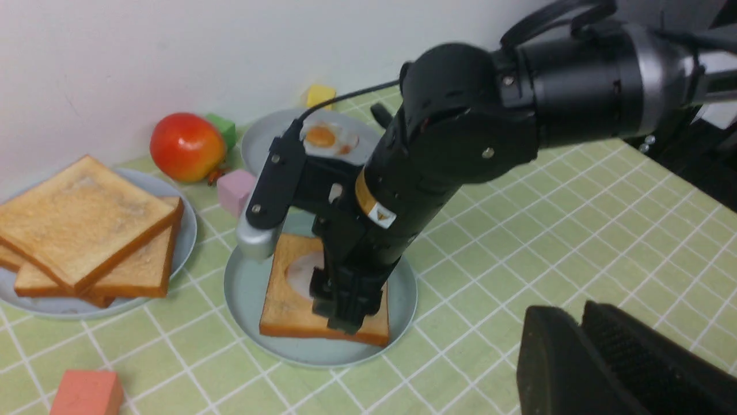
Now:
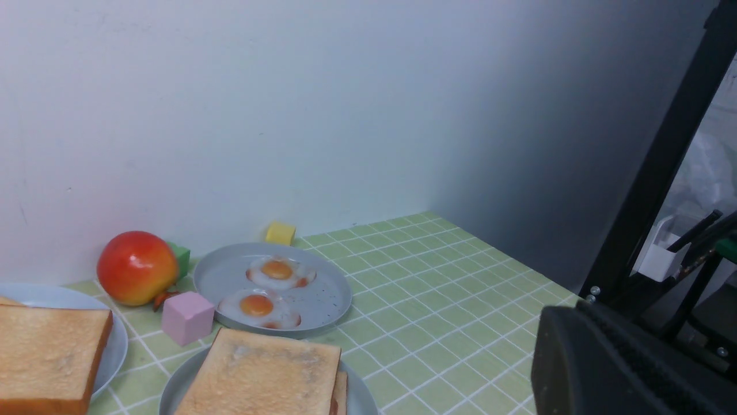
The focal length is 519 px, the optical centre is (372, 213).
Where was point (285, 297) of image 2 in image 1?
hidden
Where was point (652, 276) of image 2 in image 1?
[716, 123]
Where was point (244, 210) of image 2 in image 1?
[283, 75]
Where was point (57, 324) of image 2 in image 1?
[124, 214]
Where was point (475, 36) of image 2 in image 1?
out of view
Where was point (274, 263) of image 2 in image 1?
[317, 129]
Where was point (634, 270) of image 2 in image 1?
[697, 116]
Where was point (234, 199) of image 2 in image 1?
[272, 66]
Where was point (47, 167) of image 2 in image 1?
[84, 56]
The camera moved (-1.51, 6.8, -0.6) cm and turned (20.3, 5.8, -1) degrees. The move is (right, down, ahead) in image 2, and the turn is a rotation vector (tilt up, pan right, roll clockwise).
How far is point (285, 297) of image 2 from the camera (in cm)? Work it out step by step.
In image 1: hidden, so can't triangulate
Depth ≈ 66.7 cm
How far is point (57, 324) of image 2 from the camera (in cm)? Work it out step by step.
In image 1: (124, 214)
Lens distortion: small
Corrected for the turn = (124, 214) rotated by (-20.3, -5.8, 1) degrees = (34, 407)
Shift in y = 407 - 324 = 83 px
Pixels from centre = 407 - 213 = 194 px
Depth = (focal length * move down - pixels from centre * move ahead) / shift = (519 * 6.8 - 194 * (-0.6)) / 83 = (3529.2 - (-116.4)) / 83 = 3645.6 / 83 = 43.9 cm
